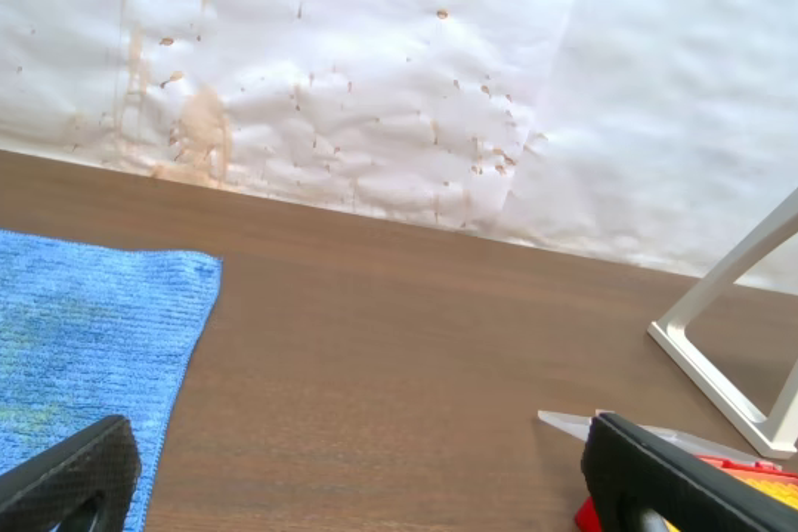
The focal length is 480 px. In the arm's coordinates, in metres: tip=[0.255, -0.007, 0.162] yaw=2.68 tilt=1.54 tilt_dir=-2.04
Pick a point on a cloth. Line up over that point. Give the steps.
Cloth: at (45, 327)
Going straight down, the gripper lands: below the image
Gap right in the image ≈ -0.191 m
Gap up in the image ≈ 0.189 m
Image right, in the arm's axes = (cos(yaw), sin(yaw)) = (cos(2.68), sin(2.68)) = (-0.895, 0.445)
Image up, in the arm's axes = (-sin(yaw), cos(yaw)) = (-0.445, -0.895)
Move = gap right * image right + gap up * image up = -0.191 * (-0.895, 0.445) + 0.189 * (-0.445, -0.895) = (0.087, -0.254) m
New position = tip + move = (0.255, -0.007) + (0.087, -0.254) = (0.342, -0.261) m
Distance to move = sqrt(0.087^2 + (-0.254)^2) = 0.268 m
Lined up to begin with (within 0.02 m)? 0.268 >= 0.02, so no
